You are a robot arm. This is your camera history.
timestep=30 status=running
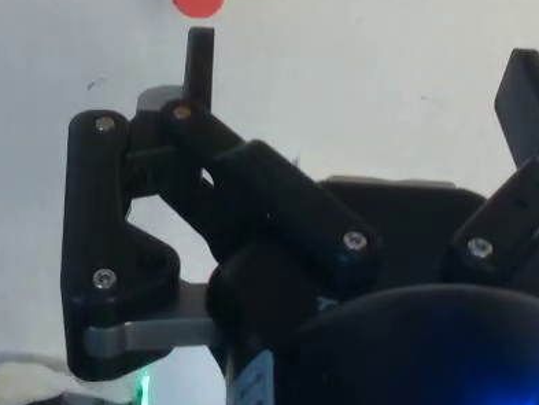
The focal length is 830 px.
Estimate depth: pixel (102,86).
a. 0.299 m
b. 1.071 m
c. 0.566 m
c
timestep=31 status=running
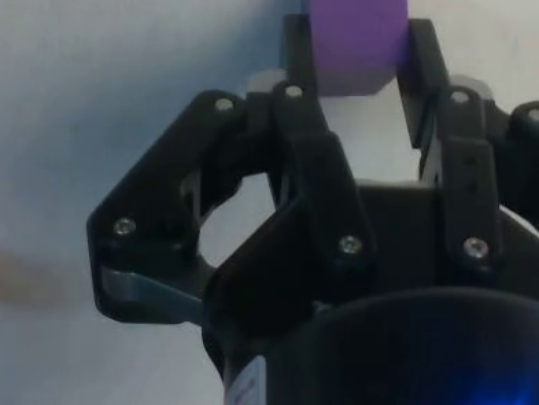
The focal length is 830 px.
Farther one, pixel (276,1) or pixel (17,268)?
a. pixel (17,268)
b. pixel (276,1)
a
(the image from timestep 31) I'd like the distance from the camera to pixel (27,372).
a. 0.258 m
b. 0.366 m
b
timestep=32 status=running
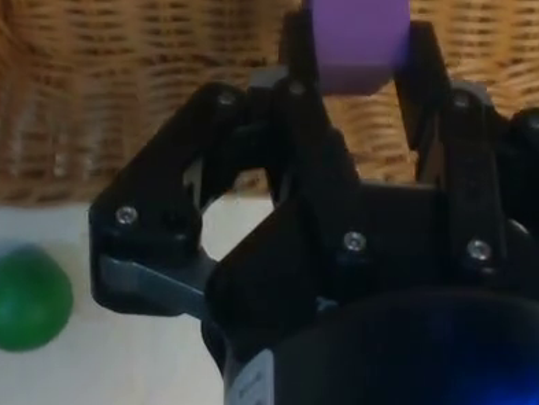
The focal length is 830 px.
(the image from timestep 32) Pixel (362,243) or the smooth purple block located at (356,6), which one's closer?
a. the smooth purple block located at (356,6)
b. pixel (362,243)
b
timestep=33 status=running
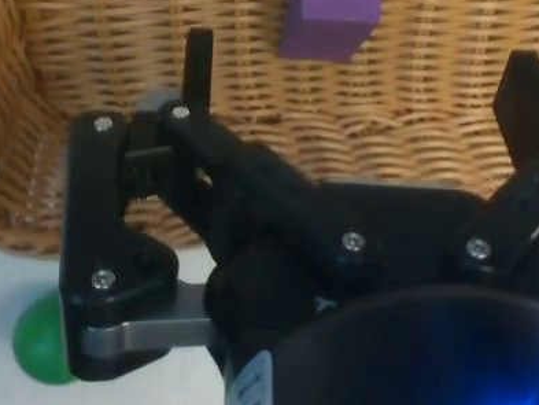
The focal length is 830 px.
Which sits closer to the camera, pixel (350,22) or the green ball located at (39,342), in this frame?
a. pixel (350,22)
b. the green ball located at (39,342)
a
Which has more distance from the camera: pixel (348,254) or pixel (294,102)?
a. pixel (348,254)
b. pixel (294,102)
b
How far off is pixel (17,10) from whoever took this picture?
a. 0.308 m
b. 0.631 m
a
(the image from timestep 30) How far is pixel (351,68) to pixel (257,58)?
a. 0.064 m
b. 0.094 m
a
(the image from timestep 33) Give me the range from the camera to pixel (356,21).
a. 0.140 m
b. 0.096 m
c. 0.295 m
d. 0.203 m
c
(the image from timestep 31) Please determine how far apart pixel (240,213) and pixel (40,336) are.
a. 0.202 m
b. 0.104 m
b
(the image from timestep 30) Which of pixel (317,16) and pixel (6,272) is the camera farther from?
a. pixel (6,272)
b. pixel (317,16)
a
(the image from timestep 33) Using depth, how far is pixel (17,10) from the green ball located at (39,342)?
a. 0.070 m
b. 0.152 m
b
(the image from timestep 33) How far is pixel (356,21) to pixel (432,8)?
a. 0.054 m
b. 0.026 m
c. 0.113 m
a
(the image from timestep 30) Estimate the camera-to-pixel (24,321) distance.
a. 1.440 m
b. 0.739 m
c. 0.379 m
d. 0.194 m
b
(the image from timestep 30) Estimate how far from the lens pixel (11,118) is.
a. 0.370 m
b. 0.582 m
b
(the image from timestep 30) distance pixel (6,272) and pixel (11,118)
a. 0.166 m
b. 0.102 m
a
